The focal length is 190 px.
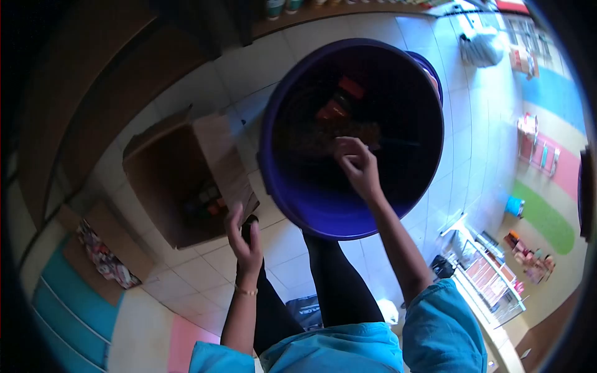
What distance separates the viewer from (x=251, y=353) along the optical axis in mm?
282

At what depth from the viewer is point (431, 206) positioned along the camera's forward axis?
1.188 m

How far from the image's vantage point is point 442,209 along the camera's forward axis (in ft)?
4.180

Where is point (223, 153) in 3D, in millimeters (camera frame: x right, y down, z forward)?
(-209, -109, 489)

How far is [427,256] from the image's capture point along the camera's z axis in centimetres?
159.7

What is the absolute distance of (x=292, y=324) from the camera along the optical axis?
1.659 feet

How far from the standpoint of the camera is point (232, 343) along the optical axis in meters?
0.278

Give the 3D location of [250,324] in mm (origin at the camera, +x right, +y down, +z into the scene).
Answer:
(-98, 265, 309)

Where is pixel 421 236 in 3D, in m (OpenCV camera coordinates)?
(1.044, 0.368, 1.375)

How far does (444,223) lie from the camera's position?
140.8 cm

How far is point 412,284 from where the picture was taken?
0.272 m

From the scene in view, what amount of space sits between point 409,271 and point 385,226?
0.097 meters

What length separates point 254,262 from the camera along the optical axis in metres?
0.336
